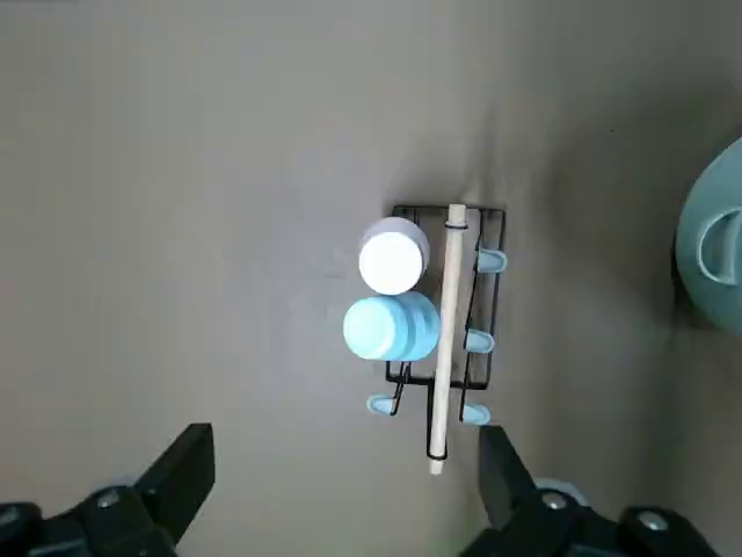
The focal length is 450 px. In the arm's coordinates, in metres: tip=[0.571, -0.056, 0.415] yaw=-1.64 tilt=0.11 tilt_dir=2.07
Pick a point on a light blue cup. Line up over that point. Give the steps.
Light blue cup: at (385, 327)
Spot straight below the gripper: (395, 289)
Offset right in the picture ≈ -0.009 m
Offset up in the picture ≈ -0.035 m
Picture right, in the arm's axes = (cos(yaw), sin(yaw)) = (cos(-1.64), sin(-1.64)) = (-0.069, -0.998)
Picture up, in the arm's axes = (-sin(yaw), cos(yaw)) = (0.998, -0.069)
Move = offset right * picture right + offset up * picture up = -0.009 * (-0.069, -0.998) + (-0.035) * (0.998, -0.069) = (-0.034, 0.011) m
Target = tip + move = (0.571, -0.056) + (-0.034, 0.011) = (0.537, -0.045) m
Length of the move = sqrt((-0.034)^2 + 0.011^2) = 0.036 m
Lined up before moving (within 0.02 m)? 0.036 >= 0.02, so no
